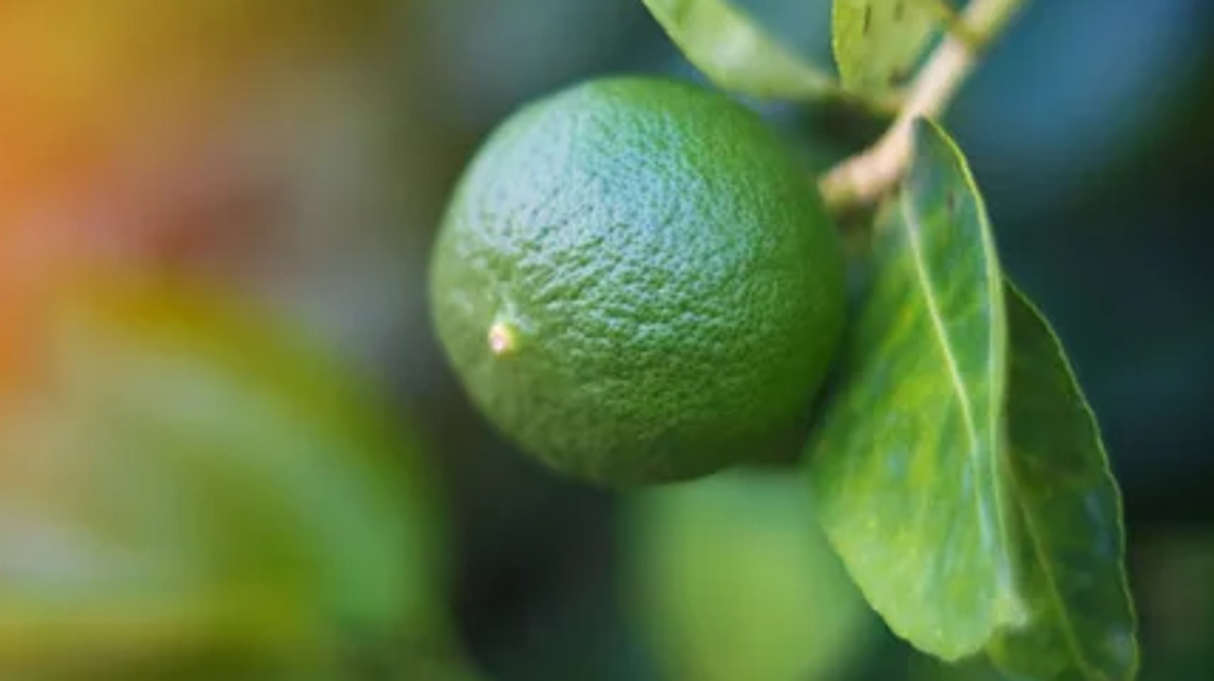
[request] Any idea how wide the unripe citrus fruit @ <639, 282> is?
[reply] Around 1.7 in
